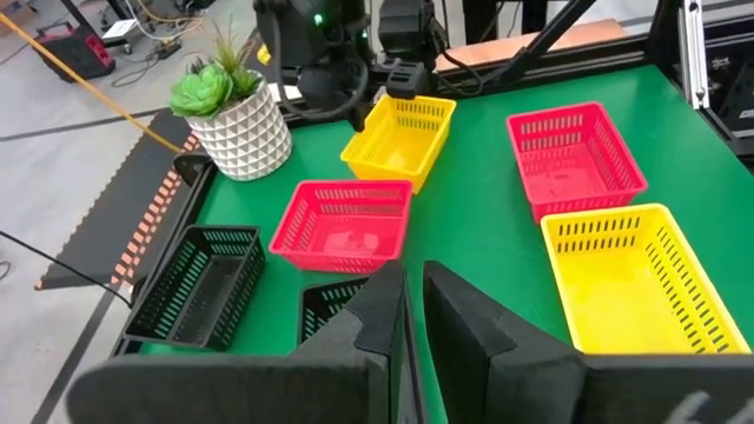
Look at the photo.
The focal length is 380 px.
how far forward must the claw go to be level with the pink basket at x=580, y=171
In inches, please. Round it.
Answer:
15 in
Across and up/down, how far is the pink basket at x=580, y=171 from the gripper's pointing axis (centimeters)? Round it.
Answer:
24 cm right, 6 cm down
